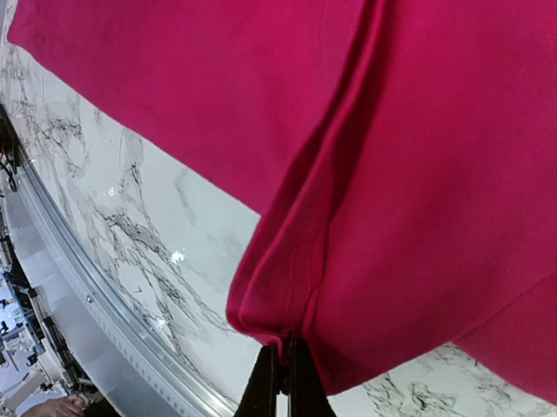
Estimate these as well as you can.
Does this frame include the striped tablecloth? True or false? false
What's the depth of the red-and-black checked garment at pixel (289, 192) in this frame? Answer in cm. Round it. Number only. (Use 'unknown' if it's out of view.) unknown
